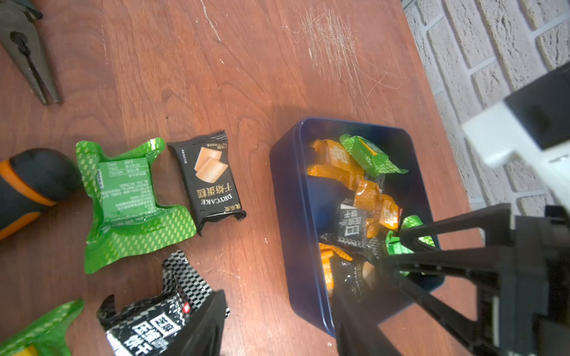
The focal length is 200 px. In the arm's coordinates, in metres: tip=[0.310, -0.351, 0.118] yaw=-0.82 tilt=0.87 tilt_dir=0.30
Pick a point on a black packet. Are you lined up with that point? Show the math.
Black packet: pixel (212, 194)
Where the gripper would land, going straight down: (229, 272)
Error right in the picture ≈ -0.023 m
Error up in the picture ≈ 0.063 m
Picture right, in the arm's axes = (cos(yaw), sin(yaw)) = (cos(-0.82), sin(-0.82)) = (0.682, -0.731)
Picture up, in the arm's axes = (-sin(yaw), cos(yaw)) = (0.731, 0.682)
Move = error right · picture right + error up · picture up = -0.023 · (0.682, -0.731) + 0.063 · (0.731, 0.682) = (0.030, 0.060) m
Goal = tip + move = (0.310, -0.351) + (0.030, 0.060) = (0.340, -0.291) m
Distance to move = √(0.030² + 0.060²) = 0.067 m
Lined up (within 0.02 m)? 0.067 ≥ 0.02, so no
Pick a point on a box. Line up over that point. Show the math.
Box: pixel (291, 150)
Where the gripper would land, going straight down: (229, 272)
Error right in the picture ≈ 0.040 m
Error up in the picture ≈ 0.103 m
Picture right, in the arm's axes = (cos(yaw), sin(yaw)) = (cos(-0.82), sin(-0.82)) = (0.682, -0.731)
Picture up, in the arm's axes = (-sin(yaw), cos(yaw)) = (0.731, 0.682)
Move = error right · picture right + error up · picture up = 0.040 · (0.682, -0.731) + 0.103 · (0.731, 0.682) = (0.103, 0.041) m
Goal = tip + move = (0.310, -0.351) + (0.103, 0.041) = (0.413, -0.310) m
Distance to move = √(0.103² + 0.041²) = 0.111 m
Already lined up (within 0.02 m)? 0.111 ≥ 0.02, so no
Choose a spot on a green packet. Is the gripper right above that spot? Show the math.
Green packet: pixel (137, 226)
Where the gripper would land, going straight down: (229, 272)
Error right in the picture ≈ -0.074 m
Error up in the picture ≈ 0.035 m
Picture right, in the arm's axes = (cos(yaw), sin(yaw)) = (cos(-0.82), sin(-0.82)) = (0.682, -0.731)
Picture up, in the arm's axes = (-sin(yaw), cos(yaw)) = (0.731, 0.682)
Move = error right · picture right + error up · picture up = -0.074 · (0.682, -0.731) + 0.035 · (0.731, 0.682) = (-0.025, 0.078) m
Goal = tip + move = (0.310, -0.351) + (-0.025, 0.078) = (0.285, -0.273) m
Distance to move = √((-0.025)² + 0.078²) = 0.082 m
Lined up (within 0.02 m)? 0.082 ≥ 0.02, so no
